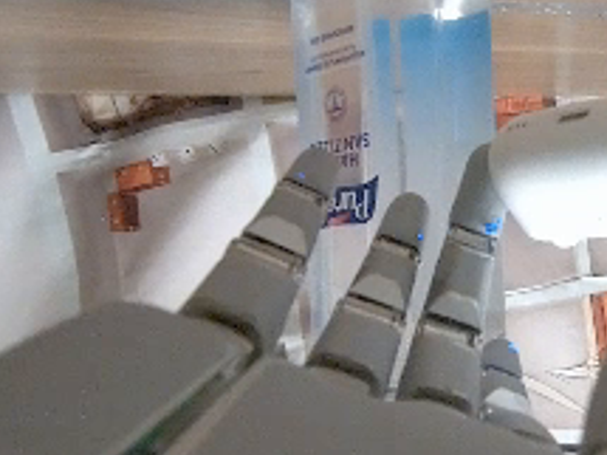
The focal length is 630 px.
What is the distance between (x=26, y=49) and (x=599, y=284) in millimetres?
541

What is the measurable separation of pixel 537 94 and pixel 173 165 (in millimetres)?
362

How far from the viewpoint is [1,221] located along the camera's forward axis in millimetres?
664

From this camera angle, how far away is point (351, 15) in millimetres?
283

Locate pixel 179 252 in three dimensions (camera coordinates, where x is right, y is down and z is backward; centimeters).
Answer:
(-10.6, 2.3, -65.1)

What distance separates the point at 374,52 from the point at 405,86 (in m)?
0.019

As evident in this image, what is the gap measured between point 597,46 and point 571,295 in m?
0.279

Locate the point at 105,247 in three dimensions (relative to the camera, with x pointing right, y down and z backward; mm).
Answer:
(-169, 19, -661)

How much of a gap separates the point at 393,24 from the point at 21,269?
1.629 feet

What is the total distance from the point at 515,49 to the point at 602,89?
0.663ft

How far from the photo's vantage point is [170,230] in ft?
2.135

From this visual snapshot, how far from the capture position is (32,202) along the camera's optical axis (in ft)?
2.191

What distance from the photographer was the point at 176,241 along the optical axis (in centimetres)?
65.0

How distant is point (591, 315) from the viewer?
25.06 inches

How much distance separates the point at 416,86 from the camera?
0.894ft

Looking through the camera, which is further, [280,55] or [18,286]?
[18,286]

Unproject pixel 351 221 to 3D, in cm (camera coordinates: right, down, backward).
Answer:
(2.3, -0.2, -28.1)

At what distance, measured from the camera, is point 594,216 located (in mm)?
135

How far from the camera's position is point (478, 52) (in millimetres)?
281
